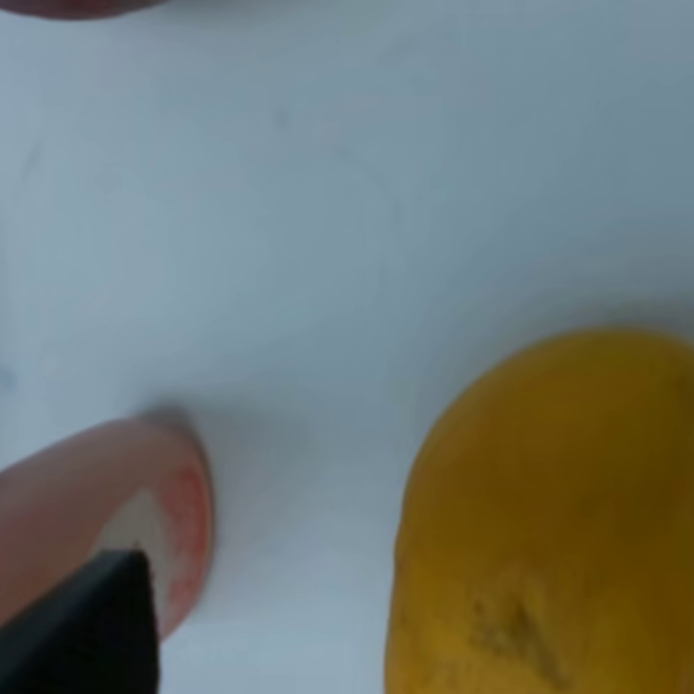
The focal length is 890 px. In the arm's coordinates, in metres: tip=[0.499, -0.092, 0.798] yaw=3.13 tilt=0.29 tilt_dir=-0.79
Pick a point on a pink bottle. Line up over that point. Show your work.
Pink bottle: at (125, 483)
Where the gripper would land: (484, 555)
Offset right in the image ≈ -0.079 m
Offset up in the image ≈ -0.005 m (measured in the arm's xy plane; from this camera angle, the point appears above the landing spot)
Image right, in the arm's axes = (cos(yaw), sin(yaw)) = (cos(3.13), sin(3.13)) = (-1.000, 0.012)
Image up, in the arm's axes = (-sin(yaw), cos(yaw)) = (-0.012, -1.000)
Move = offset right * image right + offset up * image up = -0.079 * (-1.000, 0.012) + (-0.005) * (-0.012, -1.000) = (0.079, 0.004) m
New position = tip + move = (0.499, -0.092) + (0.079, 0.004) = (0.578, -0.088) m
Distance to move = sqrt(0.079^2 + 0.004^2) = 0.079 m
Already lined up (within 0.02 m)? 0.079 >= 0.02, so no
